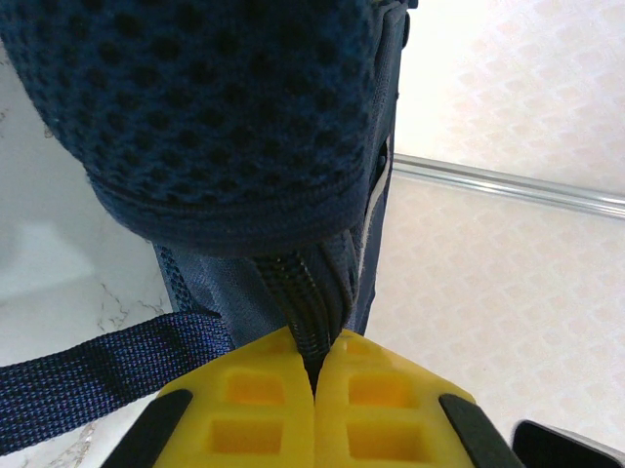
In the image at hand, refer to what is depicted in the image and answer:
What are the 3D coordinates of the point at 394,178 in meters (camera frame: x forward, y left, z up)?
(0.849, -0.184, 0.119)

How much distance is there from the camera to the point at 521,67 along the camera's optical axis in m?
0.53

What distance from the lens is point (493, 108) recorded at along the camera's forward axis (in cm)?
62.1

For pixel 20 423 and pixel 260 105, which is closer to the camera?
pixel 260 105

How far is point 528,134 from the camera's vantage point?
25.40 inches

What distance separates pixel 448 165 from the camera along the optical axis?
0.80 metres

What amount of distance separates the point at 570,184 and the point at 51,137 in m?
0.84

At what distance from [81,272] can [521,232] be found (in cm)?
78.5

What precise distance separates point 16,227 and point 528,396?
0.75 m

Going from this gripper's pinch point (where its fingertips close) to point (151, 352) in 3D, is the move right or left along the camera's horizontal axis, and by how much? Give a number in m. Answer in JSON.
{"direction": "left", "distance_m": 0.053}

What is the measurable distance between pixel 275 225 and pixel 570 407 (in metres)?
0.77

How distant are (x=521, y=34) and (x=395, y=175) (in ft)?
1.28

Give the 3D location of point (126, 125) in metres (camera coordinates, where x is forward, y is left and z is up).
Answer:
(0.046, 0.022, 0.013)

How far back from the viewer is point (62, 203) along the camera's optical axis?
0.14 meters

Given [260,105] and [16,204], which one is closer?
[260,105]

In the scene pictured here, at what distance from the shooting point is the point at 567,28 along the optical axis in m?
0.46

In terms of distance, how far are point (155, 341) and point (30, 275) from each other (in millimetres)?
51

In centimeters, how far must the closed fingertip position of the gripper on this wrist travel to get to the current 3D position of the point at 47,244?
10.6

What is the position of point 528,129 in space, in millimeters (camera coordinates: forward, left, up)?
(633, -363, 172)

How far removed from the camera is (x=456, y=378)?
2.205 ft

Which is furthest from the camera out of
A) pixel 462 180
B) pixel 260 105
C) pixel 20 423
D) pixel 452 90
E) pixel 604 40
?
pixel 462 180

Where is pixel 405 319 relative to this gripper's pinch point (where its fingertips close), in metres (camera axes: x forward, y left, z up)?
(0.631, -0.179, -0.136)

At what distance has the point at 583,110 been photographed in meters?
0.56

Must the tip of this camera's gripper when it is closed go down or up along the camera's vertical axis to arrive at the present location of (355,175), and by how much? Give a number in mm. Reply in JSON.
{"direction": "up", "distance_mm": 38}

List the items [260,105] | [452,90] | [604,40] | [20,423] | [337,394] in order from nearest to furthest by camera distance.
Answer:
[260,105] → [337,394] → [20,423] → [604,40] → [452,90]

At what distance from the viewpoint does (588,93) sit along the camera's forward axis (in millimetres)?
532
